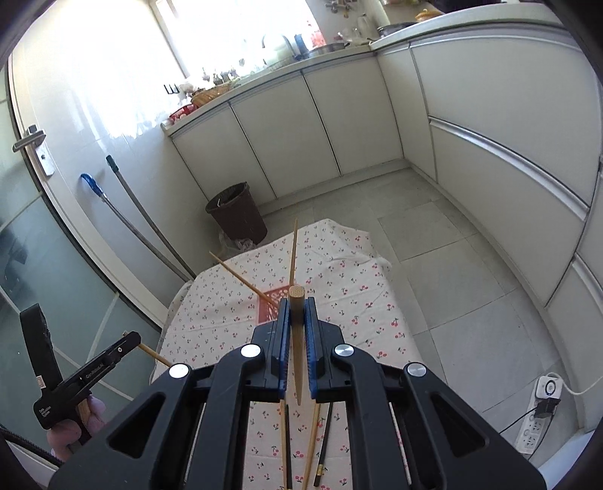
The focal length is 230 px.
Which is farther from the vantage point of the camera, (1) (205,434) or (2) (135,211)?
(2) (135,211)

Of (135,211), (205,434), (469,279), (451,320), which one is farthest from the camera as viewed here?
(135,211)

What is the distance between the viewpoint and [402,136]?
3.544ft

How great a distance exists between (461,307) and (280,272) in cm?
55.2

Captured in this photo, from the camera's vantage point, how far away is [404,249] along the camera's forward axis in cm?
82.4

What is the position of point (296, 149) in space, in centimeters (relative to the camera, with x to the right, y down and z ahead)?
(-0.7, -53.7, 117.4)

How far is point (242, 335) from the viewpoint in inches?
19.09

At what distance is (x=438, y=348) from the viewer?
512mm

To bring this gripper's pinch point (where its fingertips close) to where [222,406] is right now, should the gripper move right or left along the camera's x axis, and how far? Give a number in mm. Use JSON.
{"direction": "left", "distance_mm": 22}

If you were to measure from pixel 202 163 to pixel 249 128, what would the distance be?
343 millimetres

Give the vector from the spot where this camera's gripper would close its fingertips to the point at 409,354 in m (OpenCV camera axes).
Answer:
(0.180, 0.134, 0.190)

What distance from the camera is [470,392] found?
375mm

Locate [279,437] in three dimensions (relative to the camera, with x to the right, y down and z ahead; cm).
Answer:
(-2.9, 30.7, 28.7)

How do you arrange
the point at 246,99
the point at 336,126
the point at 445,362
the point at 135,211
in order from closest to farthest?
the point at 445,362, the point at 135,211, the point at 246,99, the point at 336,126

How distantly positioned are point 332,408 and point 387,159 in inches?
50.59

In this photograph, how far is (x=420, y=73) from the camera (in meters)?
0.581

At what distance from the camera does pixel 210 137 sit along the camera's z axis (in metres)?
1.101

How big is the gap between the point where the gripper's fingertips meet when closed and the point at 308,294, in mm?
376

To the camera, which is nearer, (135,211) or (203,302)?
(203,302)

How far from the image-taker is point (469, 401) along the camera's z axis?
35.9cm

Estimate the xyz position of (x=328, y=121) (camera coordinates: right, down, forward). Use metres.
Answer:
(0.162, -0.663, 1.077)

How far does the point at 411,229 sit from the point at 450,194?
0.878ft

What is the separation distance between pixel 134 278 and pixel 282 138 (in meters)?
0.966

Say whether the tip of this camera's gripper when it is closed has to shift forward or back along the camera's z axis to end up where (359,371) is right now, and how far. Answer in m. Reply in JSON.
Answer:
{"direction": "back", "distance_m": 0.063}

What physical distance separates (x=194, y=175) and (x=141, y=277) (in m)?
0.767

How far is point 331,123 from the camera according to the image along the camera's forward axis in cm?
108.2

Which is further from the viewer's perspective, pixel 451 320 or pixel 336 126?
pixel 336 126
